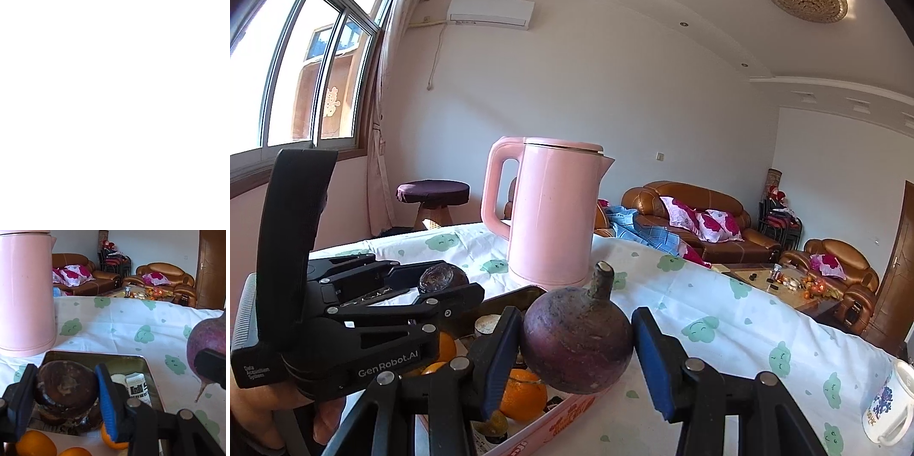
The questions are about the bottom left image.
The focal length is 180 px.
Calculate the distance from the point at column 183, row 253 to the bench @ column 101, row 322. Answer: 4.20 m
Which is further off, the point at column 155, row 255 or the bench @ column 101, row 322? Answer: The point at column 155, row 255
Estimate the camera's range to the point at column 98, row 265. Answer: 4.20 m
The point at column 28, row 436 or the point at column 183, row 253: which one is farther away from the camera? Answer: The point at column 183, row 253
How much farther from the viewer is the point at column 25, row 301 than the point at column 83, row 386? Answer: 0.17 m
What is the distance between the camera and the point at column 180, row 255? Answer: 3.72 m
